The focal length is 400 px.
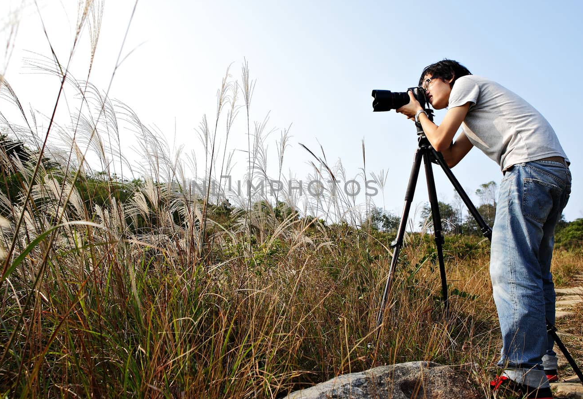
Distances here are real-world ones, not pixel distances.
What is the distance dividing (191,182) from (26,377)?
1.70m

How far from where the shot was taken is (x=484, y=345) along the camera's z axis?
2.96 metres

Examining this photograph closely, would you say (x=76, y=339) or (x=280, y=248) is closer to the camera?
(x=76, y=339)

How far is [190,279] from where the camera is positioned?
2.02 m

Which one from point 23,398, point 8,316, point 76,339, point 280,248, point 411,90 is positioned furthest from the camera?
point 280,248

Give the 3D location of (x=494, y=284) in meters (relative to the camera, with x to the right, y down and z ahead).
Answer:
(1.07, 0.45, 2.18)

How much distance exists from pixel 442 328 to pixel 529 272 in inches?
31.5

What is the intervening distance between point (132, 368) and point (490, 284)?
4.00 m

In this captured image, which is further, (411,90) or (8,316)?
(411,90)

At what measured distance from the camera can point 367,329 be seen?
241 cm

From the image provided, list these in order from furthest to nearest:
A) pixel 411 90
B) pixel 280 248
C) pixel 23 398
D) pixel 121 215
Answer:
1. pixel 280 248
2. pixel 411 90
3. pixel 121 215
4. pixel 23 398

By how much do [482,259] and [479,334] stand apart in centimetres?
352

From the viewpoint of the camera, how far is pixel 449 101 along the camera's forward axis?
2.33 m

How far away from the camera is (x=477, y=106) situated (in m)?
2.32

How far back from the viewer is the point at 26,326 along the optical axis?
1.66 meters

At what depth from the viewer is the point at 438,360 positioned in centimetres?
237

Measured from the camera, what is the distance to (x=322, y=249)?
340cm

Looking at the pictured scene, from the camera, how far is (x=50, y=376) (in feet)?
4.87

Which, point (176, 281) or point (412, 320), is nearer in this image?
point (176, 281)

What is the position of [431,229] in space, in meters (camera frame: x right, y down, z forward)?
(1.36, 0.29, 3.96)

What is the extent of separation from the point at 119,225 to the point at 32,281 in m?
0.57

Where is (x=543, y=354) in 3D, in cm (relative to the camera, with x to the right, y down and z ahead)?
(131, 81, 216)

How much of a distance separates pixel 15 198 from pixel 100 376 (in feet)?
7.12
